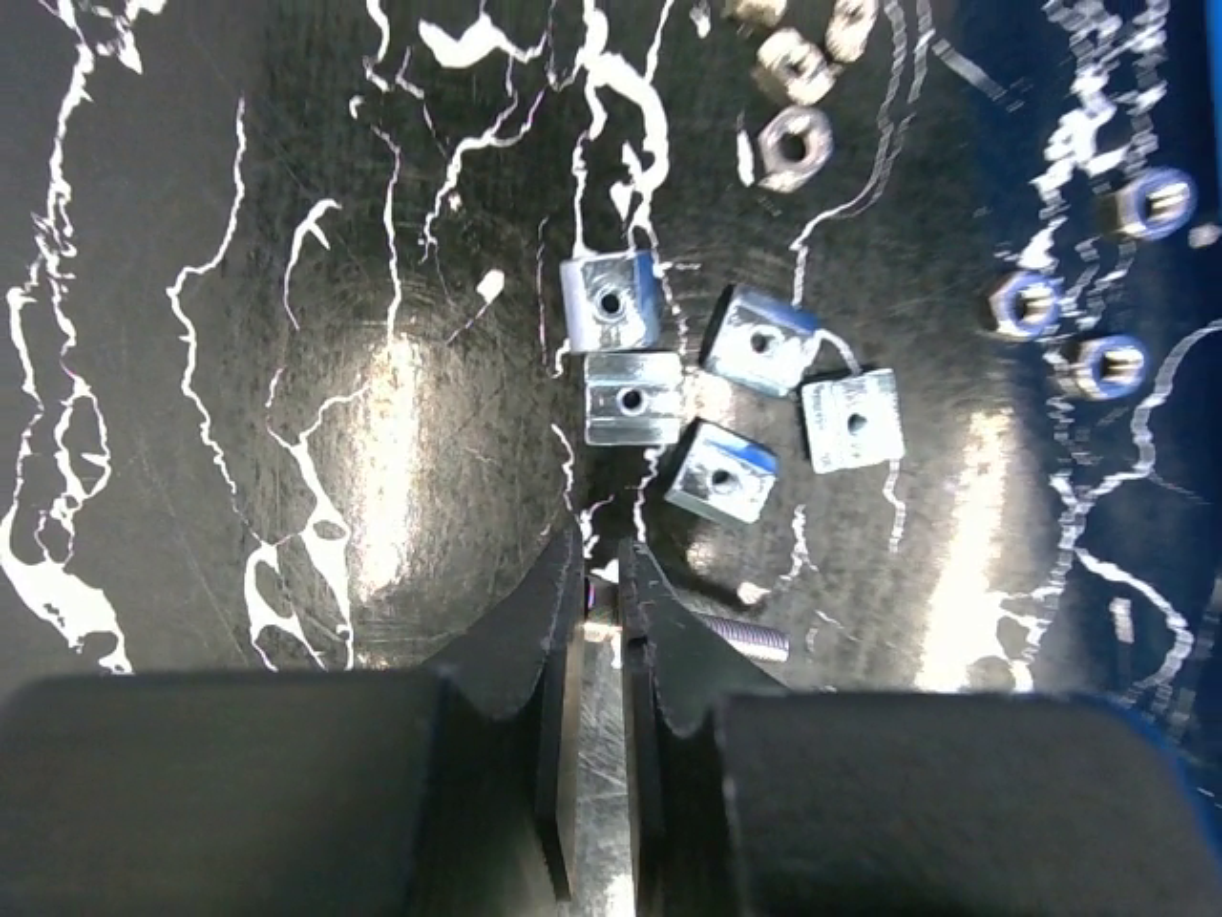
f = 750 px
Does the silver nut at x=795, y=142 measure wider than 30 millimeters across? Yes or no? no
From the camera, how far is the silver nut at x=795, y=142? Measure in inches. 6 inches
